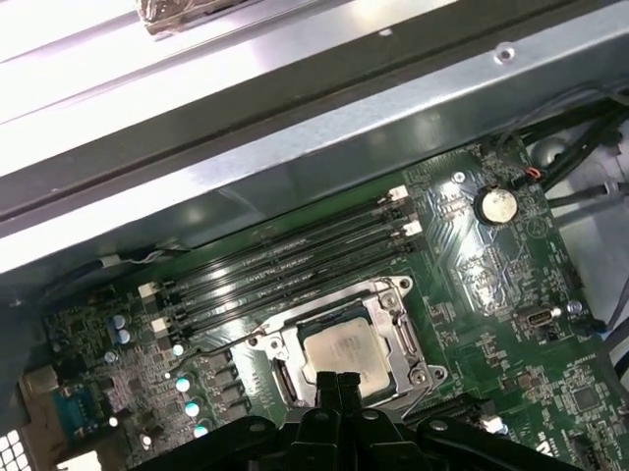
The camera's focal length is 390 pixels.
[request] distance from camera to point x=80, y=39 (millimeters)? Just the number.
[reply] 256
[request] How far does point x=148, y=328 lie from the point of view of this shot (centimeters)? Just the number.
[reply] 22.8
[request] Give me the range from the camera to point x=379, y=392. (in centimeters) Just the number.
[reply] 22.0
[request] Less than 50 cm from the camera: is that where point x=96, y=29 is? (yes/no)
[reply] Yes
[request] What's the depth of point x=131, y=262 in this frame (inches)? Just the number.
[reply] 8.1
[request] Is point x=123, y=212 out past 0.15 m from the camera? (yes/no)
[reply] No
